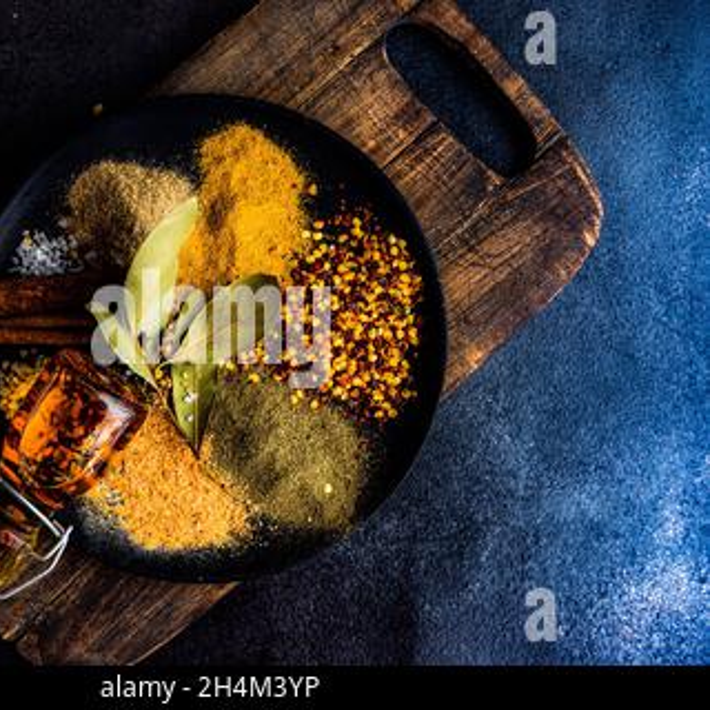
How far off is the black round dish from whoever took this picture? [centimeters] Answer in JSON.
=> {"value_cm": 66.7}
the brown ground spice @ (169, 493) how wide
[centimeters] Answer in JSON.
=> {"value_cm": 4.8}
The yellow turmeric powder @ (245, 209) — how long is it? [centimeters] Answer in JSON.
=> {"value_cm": 7.0}
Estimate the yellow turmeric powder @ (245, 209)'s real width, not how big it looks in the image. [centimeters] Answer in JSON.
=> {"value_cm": 4.8}
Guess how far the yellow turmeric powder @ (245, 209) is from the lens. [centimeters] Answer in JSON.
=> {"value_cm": 66.0}
